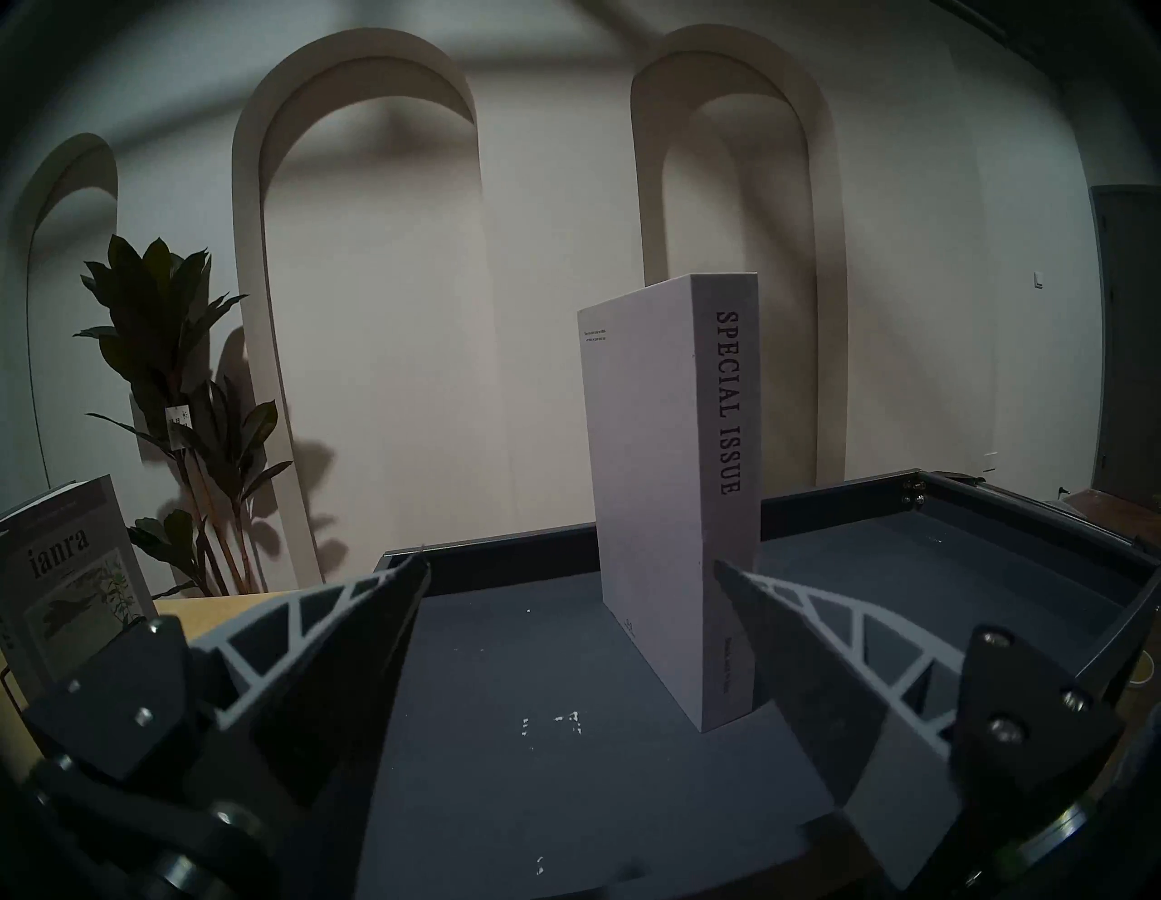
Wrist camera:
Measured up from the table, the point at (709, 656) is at 6 centimetres.
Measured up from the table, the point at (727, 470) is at 17 centimetres.
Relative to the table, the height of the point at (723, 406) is 21 centimetres.
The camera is 24 centimetres above the table.
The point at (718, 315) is 25 centimetres above the table.
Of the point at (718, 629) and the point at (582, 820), the point at (718, 629) is higher.
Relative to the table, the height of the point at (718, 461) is 18 centimetres.
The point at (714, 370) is 22 centimetres above the table.
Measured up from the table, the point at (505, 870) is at 0 centimetres.
